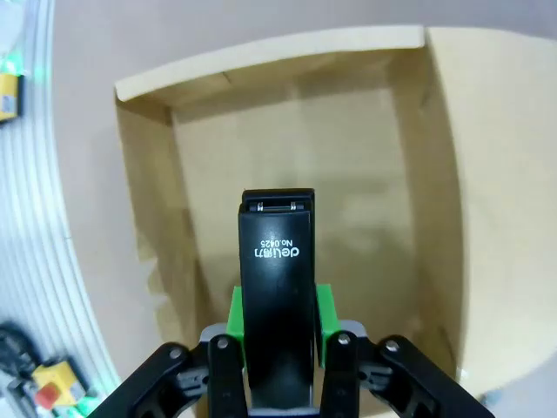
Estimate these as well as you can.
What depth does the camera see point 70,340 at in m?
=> 0.433m
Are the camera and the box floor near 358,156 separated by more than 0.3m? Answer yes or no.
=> No
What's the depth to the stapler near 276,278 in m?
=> 0.119m
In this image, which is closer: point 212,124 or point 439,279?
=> Point 439,279
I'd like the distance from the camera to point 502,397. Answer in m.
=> 0.257m
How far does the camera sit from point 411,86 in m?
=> 0.189m
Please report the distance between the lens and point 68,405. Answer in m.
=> 0.392m
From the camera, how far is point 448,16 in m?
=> 0.211m
